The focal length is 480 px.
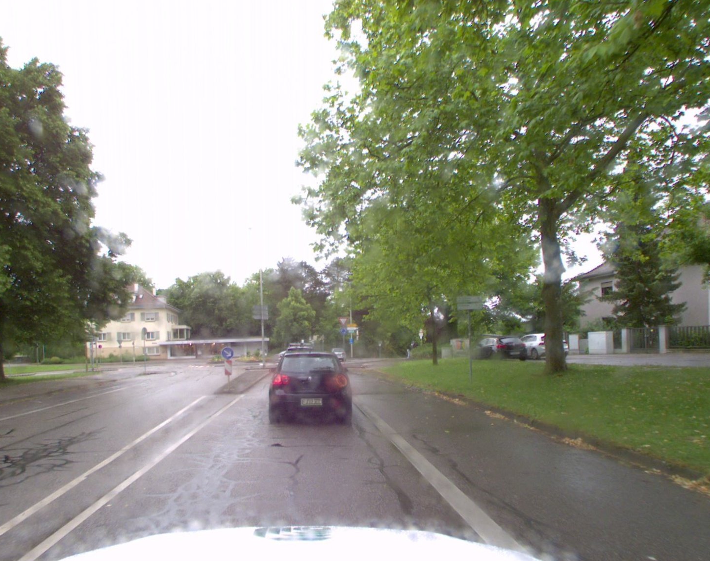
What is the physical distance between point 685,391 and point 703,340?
67.6ft

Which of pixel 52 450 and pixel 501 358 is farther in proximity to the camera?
pixel 501 358

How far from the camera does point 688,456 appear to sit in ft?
20.3

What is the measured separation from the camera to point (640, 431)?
25.4 ft

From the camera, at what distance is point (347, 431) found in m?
8.54

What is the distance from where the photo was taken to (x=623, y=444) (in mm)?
7138

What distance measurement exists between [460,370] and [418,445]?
542 inches

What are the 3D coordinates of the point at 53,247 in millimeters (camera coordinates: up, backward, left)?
(1768, -23425, 15913)

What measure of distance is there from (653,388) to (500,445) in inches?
235

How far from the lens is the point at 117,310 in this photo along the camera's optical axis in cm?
2605

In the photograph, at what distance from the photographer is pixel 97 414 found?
1076 centimetres

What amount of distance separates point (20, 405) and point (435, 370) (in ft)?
55.0

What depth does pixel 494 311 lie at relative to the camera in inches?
1775

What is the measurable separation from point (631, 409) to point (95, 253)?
2480cm

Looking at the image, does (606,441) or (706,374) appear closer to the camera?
(606,441)

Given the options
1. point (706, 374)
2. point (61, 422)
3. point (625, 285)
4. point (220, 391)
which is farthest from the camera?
point (625, 285)

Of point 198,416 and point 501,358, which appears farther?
point 501,358

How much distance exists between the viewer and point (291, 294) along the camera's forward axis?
73620 mm

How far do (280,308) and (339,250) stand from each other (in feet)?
198

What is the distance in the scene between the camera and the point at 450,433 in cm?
849

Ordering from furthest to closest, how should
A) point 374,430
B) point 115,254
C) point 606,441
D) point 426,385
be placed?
1. point 115,254
2. point 426,385
3. point 374,430
4. point 606,441

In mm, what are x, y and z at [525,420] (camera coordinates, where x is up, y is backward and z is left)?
(-2835, -9959, -3371)

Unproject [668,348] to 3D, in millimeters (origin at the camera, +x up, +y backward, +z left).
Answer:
(-4123, -30042, -17630)
